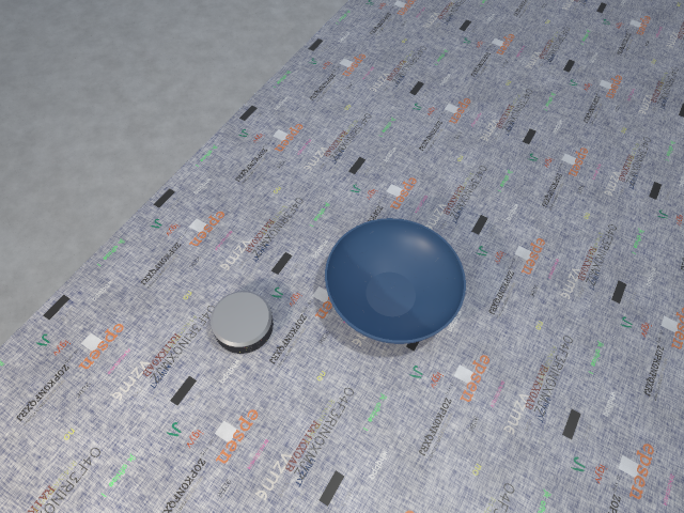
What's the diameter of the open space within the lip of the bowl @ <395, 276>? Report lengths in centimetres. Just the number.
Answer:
19
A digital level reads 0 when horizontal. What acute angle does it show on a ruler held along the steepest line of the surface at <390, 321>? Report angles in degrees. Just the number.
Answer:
27
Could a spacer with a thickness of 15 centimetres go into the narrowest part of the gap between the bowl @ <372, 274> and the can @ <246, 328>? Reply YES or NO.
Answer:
NO
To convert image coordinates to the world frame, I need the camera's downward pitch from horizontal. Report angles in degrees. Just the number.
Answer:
59
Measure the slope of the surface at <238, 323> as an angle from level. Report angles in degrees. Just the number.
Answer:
0
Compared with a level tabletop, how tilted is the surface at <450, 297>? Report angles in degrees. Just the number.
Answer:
47
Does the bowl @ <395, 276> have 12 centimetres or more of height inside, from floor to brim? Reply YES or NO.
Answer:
NO
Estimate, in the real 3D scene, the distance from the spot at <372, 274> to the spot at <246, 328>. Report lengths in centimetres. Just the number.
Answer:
21
